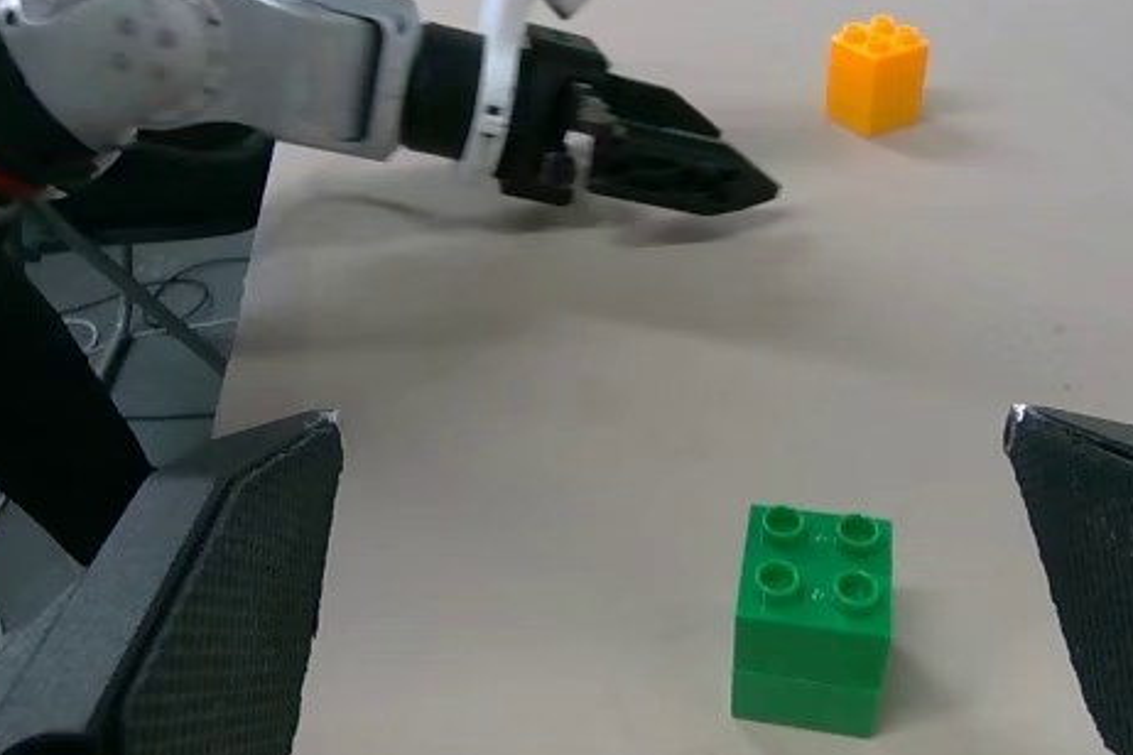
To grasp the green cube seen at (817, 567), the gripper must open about 30mm.
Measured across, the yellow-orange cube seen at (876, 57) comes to 40mm.
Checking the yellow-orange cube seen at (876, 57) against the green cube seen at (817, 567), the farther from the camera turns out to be the yellow-orange cube.
